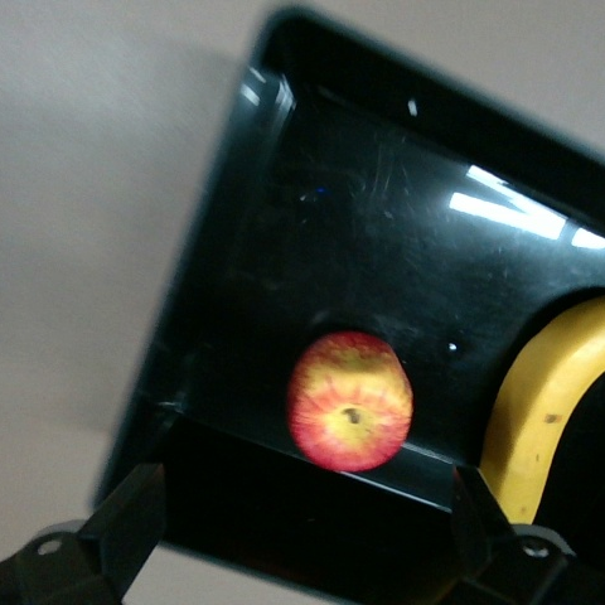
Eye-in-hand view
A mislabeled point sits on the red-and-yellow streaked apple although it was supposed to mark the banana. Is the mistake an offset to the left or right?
left
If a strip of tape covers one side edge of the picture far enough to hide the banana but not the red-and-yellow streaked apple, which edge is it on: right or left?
right
